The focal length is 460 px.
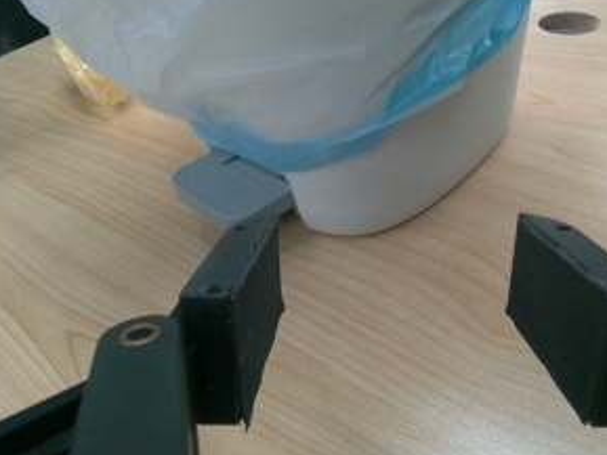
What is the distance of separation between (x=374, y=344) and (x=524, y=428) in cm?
6.4

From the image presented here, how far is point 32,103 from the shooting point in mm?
445

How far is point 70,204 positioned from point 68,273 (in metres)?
0.066

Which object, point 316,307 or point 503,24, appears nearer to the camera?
point 503,24

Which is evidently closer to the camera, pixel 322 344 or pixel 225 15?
pixel 225 15

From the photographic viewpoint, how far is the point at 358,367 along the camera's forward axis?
0.607 feet

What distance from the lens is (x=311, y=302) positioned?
0.214 metres

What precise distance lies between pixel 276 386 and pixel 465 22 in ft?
0.525

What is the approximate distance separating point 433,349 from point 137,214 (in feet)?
0.640

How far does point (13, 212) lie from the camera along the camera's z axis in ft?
1.043

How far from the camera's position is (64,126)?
0.396 metres

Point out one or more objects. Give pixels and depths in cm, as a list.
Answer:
- grey pedal [229, 187]: 23.8 cm

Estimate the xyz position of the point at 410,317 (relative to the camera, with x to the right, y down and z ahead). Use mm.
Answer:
(47, 39, 196)

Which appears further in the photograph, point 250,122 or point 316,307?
point 316,307

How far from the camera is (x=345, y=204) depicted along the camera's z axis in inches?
8.52

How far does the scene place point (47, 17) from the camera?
0.164 m

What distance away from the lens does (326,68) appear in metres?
0.157

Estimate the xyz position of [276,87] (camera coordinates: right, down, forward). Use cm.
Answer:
(-0.9, -5.0, 16.4)
